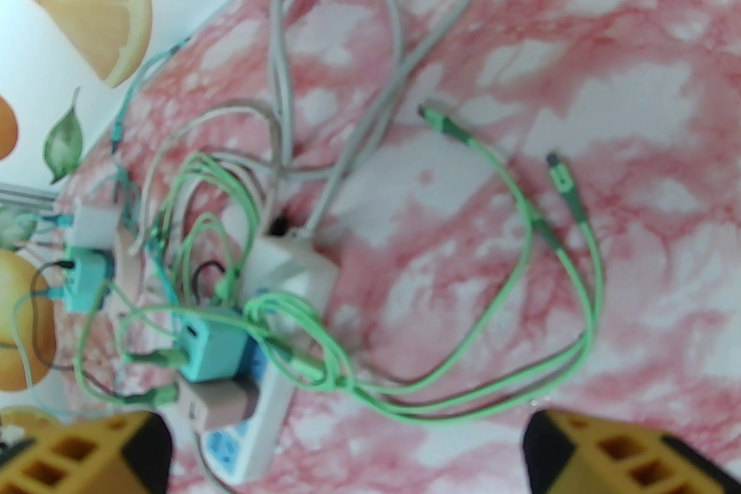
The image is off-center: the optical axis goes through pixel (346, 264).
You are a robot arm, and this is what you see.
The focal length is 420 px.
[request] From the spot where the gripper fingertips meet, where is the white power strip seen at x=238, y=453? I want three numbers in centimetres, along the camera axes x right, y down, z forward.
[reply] (-7.8, 9.7, 16.3)
